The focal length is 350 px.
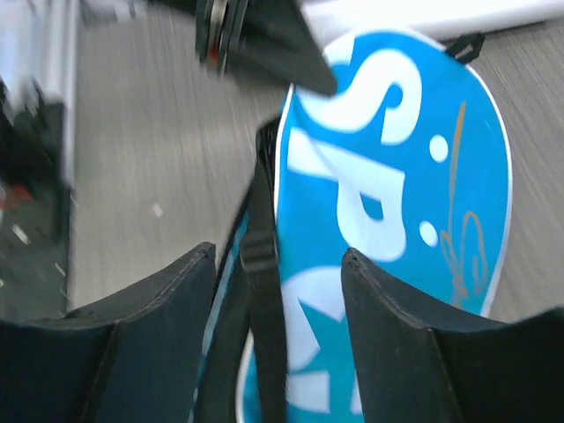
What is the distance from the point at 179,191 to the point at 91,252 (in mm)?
115

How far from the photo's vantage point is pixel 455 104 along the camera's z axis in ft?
0.940

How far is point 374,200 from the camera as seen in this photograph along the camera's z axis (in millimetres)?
250

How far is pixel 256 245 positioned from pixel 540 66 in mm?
410

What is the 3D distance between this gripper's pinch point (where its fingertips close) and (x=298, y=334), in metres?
0.065

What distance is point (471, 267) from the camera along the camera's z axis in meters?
0.284

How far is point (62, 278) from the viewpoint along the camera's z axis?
36.3 centimetres

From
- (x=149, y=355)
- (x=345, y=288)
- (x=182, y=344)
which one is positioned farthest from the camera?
(x=345, y=288)

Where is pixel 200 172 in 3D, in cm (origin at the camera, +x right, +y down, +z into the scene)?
(-9.4, -4.4, 39.3)

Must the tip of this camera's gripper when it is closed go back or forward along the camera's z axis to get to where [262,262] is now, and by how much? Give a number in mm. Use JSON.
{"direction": "forward", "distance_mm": 41}

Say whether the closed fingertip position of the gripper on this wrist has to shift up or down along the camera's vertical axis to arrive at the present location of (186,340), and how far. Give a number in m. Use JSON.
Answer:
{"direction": "down", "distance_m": 0.022}

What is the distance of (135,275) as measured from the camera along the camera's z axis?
0.359 meters

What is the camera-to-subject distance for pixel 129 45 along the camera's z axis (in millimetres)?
476

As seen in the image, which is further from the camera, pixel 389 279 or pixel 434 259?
pixel 434 259

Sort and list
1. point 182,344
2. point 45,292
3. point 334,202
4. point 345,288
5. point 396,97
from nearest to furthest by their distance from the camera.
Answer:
point 182,344, point 345,288, point 334,202, point 396,97, point 45,292

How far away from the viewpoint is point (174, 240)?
1.208 ft

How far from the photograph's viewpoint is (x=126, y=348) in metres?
0.066

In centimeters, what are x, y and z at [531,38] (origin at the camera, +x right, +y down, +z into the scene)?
(29.4, -20.4, 40.4)

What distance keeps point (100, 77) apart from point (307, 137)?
369 mm

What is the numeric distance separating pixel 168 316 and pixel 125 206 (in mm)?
336

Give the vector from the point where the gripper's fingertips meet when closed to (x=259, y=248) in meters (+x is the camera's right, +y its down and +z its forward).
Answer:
(-0.010, 0.003, 0.044)

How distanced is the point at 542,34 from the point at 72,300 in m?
0.609

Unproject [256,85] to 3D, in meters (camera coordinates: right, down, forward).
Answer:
(-0.034, -0.155, 0.426)

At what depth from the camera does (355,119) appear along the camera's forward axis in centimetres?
25.3

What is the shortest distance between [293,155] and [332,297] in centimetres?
9.2

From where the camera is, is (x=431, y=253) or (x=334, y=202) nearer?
(x=334, y=202)

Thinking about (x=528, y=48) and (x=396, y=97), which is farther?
(x=528, y=48)
